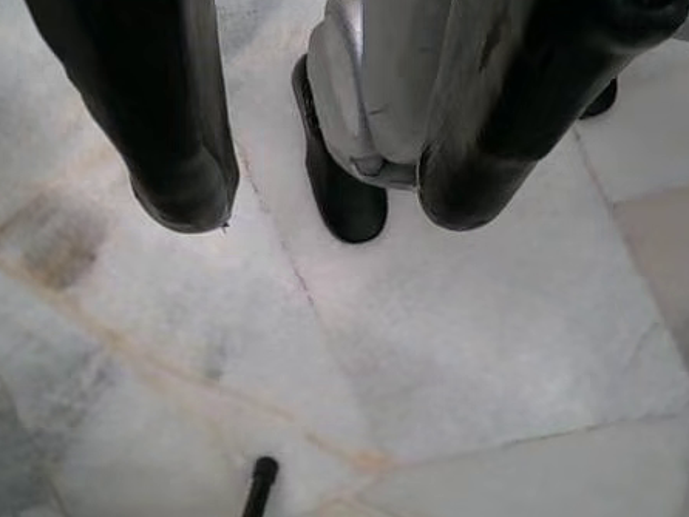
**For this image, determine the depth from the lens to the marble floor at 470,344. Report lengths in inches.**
24.1

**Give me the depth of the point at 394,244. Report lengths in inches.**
24.1

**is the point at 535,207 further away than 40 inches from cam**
no

